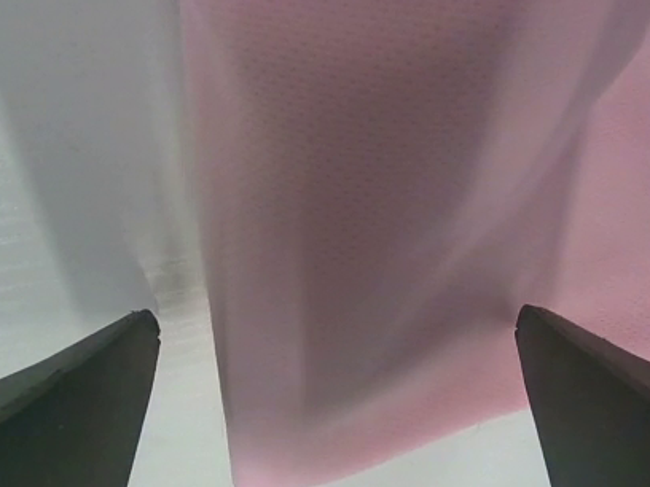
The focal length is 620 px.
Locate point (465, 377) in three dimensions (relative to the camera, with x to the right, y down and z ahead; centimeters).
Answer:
(3.6, 3.4, 15.5)

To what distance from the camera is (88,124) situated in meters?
0.121

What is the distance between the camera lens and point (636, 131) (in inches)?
5.33

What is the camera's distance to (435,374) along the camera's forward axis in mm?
148

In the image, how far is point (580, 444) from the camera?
0.367 ft

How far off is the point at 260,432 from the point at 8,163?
79 millimetres

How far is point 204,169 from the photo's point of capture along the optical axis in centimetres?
12.7

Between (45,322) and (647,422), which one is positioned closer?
(647,422)

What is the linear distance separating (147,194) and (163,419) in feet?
0.255

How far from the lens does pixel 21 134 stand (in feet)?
0.388

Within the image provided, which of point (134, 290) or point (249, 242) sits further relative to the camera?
point (134, 290)

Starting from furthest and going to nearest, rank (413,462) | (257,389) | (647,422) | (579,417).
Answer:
(413,462) > (257,389) > (579,417) > (647,422)

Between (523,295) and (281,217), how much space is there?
0.233ft

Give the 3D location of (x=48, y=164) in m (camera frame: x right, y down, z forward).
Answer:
(-0.054, -0.015, 0.124)

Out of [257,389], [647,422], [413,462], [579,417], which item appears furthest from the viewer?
[413,462]

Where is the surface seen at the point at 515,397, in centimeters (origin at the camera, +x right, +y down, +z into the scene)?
(5.2, 4.2, 16.8)

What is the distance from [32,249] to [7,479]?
0.061 meters

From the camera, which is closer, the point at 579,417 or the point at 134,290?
the point at 579,417

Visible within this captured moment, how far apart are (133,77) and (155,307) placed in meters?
0.060

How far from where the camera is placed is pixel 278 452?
14.8 cm

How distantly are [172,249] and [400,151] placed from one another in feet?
0.201

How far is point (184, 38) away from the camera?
11.3 centimetres

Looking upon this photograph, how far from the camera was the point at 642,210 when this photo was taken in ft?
0.473
